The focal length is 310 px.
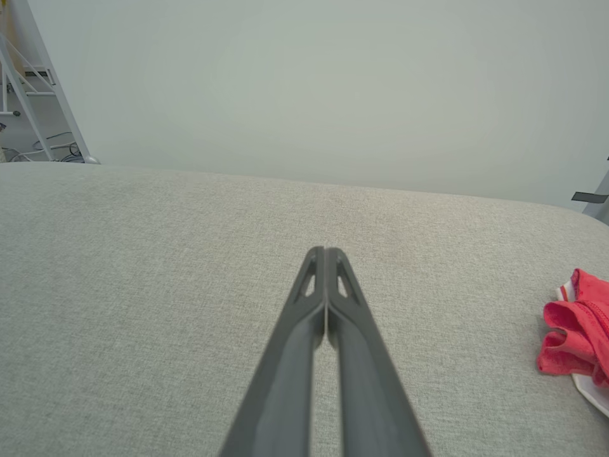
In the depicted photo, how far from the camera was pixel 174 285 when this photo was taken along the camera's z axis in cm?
29.0

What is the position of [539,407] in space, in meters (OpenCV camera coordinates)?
(0.164, 0.126, 0.207)

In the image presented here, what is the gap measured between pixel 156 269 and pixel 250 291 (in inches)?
3.93

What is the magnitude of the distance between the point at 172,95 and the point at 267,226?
473 mm

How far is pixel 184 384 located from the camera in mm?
222

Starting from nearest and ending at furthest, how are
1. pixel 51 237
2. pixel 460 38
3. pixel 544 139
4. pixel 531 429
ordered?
pixel 531 429
pixel 51 237
pixel 460 38
pixel 544 139

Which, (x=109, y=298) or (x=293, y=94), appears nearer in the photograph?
(x=109, y=298)

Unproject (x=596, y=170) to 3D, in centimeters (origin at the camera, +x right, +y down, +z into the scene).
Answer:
(56.3, -11.2, 56.4)

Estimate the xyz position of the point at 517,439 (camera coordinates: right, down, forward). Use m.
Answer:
(0.138, 0.138, 0.193)

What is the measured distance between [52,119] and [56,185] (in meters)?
1.858

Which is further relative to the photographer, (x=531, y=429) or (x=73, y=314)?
(x=73, y=314)

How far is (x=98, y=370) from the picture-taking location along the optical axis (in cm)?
23.0

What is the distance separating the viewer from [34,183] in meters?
0.459

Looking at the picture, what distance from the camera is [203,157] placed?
745 millimetres

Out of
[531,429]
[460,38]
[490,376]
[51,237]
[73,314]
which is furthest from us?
[460,38]

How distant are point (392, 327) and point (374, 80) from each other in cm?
46.4

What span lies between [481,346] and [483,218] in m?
0.207

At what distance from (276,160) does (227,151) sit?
0.387 feet

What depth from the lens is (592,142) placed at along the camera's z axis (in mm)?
535

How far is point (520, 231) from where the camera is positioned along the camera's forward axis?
1.232 ft

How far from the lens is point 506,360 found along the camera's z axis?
0.767ft

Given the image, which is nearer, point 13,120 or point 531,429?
point 531,429

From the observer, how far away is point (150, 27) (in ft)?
1.924
